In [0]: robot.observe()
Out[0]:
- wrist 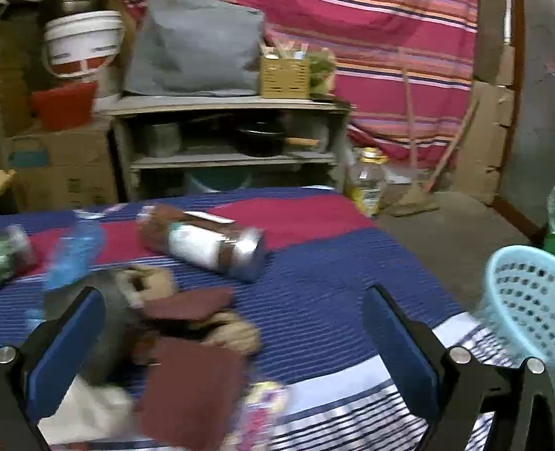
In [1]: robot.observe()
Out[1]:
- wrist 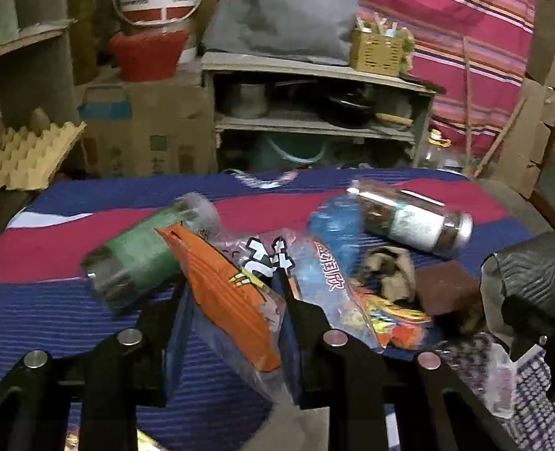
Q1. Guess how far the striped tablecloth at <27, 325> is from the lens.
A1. 20.3 centimeters

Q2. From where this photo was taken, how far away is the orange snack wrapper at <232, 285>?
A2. 11.1 centimeters

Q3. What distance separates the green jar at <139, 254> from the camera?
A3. 23.3 centimeters

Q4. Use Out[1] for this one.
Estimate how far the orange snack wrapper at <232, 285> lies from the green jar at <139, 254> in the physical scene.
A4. 15.3 centimeters

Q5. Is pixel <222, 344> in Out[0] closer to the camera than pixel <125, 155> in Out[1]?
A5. yes

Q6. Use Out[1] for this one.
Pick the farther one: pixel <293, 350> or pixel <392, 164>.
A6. pixel <392, 164>

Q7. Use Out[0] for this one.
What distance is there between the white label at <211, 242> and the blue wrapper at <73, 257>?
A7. 13.8 centimeters

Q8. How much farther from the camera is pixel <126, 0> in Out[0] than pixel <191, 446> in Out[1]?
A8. 75.4 centimeters

